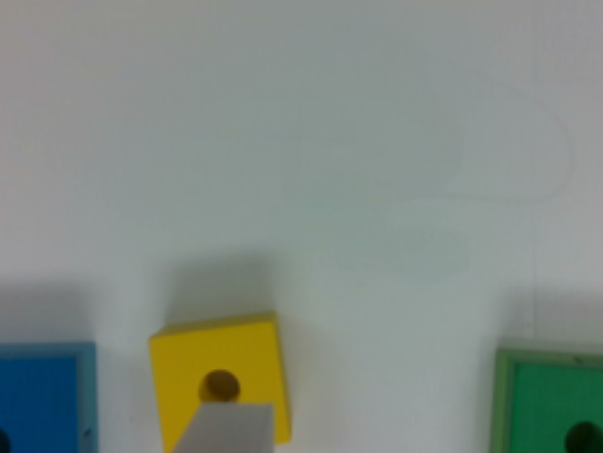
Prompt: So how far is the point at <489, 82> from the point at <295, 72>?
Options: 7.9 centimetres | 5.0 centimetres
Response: 7.9 centimetres

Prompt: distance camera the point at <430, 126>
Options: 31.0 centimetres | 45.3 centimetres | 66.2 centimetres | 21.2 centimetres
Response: 31.0 centimetres

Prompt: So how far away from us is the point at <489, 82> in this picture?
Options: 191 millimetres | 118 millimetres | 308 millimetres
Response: 308 millimetres

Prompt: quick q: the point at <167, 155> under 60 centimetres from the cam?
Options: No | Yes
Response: Yes

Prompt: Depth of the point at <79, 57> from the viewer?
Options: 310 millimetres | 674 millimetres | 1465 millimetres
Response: 310 millimetres

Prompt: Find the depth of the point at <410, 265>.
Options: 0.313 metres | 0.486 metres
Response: 0.313 metres

